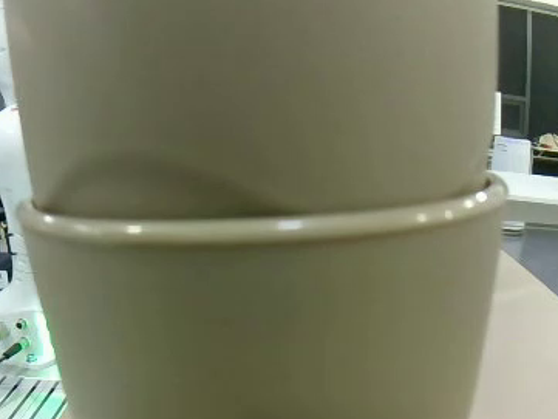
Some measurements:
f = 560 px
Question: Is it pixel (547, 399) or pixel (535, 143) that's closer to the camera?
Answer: pixel (547, 399)

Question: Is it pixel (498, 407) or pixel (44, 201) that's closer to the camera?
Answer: pixel (44, 201)

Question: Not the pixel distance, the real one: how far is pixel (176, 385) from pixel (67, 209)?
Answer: 0.025 meters

